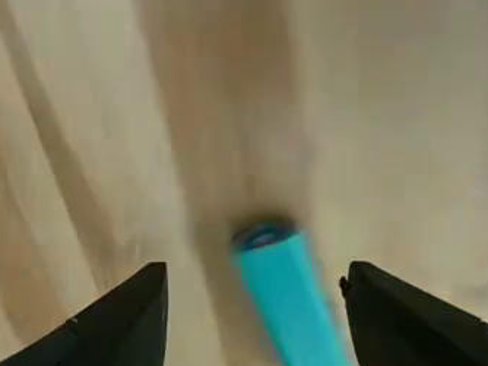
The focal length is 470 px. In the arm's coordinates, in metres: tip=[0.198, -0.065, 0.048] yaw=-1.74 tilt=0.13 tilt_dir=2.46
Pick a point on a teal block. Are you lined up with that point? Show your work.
Teal block: pixel (294, 305)
Going straight down, the gripper lands at: (261, 187)
Gap right in the picture ≈ 0.013 m
Gap up in the picture ≈ -0.039 m
Picture right, in the arm's axes = (cos(yaw), sin(yaw)) = (cos(-1.74), sin(-1.74)) = (-0.168, -0.986)
Picture up, in the arm's axes = (-sin(yaw), cos(yaw)) = (0.986, -0.168)
Move = gap right · picture right + gap up · picture up = 0.013 · (-0.168, -0.986) + (-0.039) · (0.986, -0.168) = (-0.041, -0.006) m
Goal = tip + move = (0.198, -0.065) + (-0.041, -0.006) = (0.157, -0.071) m
Length of the move = √((-0.041)² + (-0.006)²) = 0.041 m
Lined up (within 0.02 m)? 0.041 ≥ 0.02, so no
